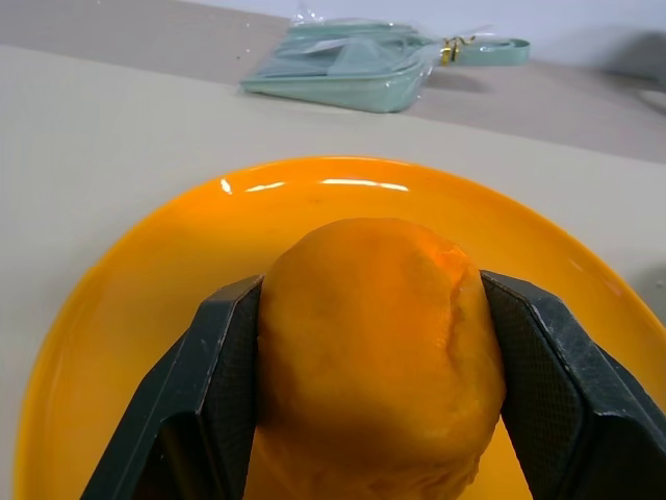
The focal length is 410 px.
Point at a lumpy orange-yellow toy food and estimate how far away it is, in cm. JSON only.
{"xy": [382, 375], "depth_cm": 7.1}
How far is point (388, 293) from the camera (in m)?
0.08
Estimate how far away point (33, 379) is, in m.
0.11
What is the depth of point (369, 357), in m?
0.07
